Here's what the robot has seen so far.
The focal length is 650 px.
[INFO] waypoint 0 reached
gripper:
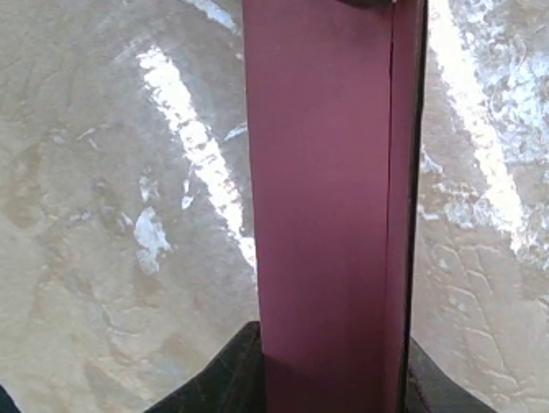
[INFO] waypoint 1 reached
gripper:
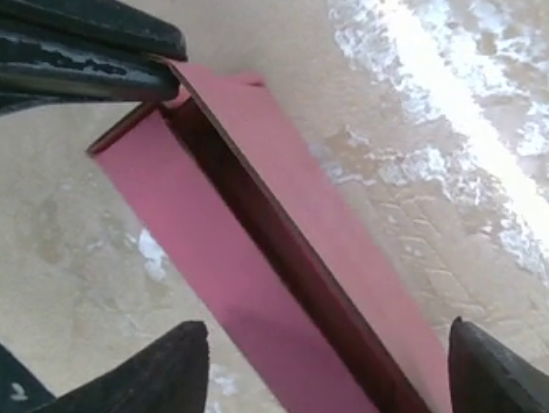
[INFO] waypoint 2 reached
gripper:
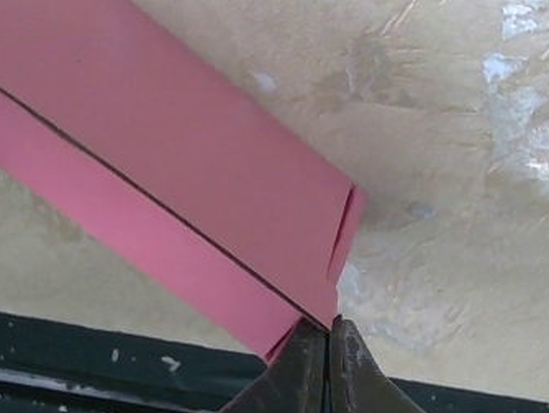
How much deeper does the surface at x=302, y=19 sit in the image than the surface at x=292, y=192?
About 3.0 cm.

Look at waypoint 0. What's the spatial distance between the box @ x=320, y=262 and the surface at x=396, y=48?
About 3.9 cm.

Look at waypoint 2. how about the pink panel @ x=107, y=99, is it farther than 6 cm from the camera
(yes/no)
Yes.

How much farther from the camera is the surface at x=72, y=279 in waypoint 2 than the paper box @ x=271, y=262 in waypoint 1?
11.5 cm.

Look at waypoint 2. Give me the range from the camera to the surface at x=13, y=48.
About 14.4 cm.

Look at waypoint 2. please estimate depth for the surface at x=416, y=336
About 24.3 cm.

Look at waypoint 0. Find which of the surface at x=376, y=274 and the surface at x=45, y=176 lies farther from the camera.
The surface at x=45, y=176.

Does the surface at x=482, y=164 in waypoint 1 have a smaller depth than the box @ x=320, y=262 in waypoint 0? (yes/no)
No.

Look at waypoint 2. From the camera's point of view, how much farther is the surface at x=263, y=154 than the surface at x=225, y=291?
About 3.4 cm.

